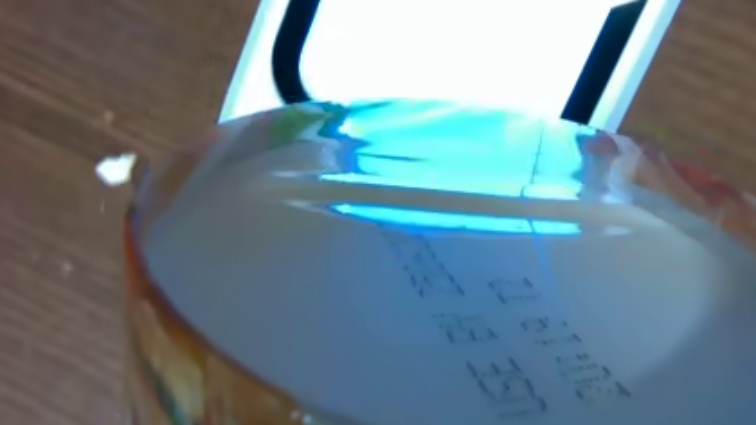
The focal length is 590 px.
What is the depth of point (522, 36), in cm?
13.0
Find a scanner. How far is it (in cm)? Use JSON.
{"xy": [474, 15], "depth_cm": 13.0}
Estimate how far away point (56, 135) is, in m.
0.195
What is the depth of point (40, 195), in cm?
19.3
